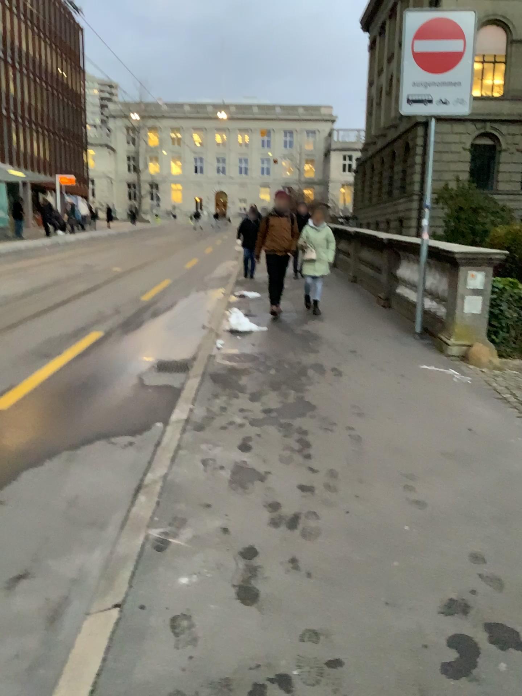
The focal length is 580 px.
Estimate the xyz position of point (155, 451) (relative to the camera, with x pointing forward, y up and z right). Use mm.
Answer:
(3867, -741, -701)

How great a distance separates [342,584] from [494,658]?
61 centimetres

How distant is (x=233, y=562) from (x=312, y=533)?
0.43 m

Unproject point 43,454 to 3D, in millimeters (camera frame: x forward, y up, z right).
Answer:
(3865, -759, -1445)

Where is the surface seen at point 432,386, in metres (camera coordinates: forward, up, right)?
(4.98, -0.39, 1.48)

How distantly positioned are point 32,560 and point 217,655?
1.15 m

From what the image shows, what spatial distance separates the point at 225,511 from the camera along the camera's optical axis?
9.73ft

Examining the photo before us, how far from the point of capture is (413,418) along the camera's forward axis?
4.20m

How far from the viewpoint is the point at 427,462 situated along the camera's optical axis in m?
3.49

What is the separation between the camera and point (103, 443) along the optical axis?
13.3 ft

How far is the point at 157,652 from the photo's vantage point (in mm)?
2018

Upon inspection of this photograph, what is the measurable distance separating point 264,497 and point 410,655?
124 cm

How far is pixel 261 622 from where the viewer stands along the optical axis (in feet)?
7.06

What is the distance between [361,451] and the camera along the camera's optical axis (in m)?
3.66

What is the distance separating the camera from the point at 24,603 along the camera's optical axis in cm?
241

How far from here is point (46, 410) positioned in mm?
4594

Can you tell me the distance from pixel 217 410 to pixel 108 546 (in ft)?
5.82
